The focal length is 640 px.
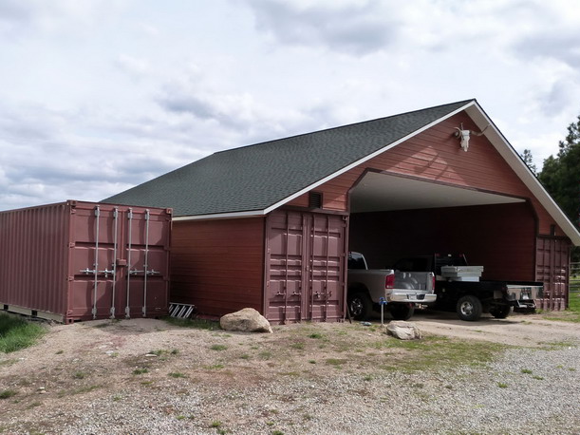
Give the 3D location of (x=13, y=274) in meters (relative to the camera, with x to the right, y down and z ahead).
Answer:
(-7.14, 1.49, 16.68)

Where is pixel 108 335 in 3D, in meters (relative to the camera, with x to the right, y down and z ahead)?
(-3.46, 2.26, 12.29)

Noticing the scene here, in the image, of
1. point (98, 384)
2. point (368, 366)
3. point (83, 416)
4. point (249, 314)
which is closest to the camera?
point (83, 416)

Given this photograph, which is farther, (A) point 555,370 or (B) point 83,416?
(A) point 555,370

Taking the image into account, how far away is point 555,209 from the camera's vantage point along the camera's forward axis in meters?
21.3

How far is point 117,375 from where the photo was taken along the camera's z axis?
9.03 metres

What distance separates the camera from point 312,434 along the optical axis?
6.55 meters

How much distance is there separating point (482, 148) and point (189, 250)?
9139 millimetres

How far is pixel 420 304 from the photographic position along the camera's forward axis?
16.5 metres

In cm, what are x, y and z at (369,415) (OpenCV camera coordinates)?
(91, 227, 731)

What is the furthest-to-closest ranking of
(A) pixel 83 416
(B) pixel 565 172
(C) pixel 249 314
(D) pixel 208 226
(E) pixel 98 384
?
(B) pixel 565 172 > (D) pixel 208 226 > (C) pixel 249 314 > (E) pixel 98 384 > (A) pixel 83 416

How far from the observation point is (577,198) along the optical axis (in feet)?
112

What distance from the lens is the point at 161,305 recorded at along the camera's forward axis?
15.3m

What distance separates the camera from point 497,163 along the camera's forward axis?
63.9 feet

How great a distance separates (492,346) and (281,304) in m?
4.63

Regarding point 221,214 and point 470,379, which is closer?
point 470,379

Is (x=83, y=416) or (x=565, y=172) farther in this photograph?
(x=565, y=172)

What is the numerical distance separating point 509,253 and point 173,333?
1345 cm

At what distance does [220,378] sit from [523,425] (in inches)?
159

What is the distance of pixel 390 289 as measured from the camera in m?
15.9

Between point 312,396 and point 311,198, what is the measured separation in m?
7.33

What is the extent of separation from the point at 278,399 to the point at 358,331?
6.07 m

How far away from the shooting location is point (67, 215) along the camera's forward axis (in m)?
13.9
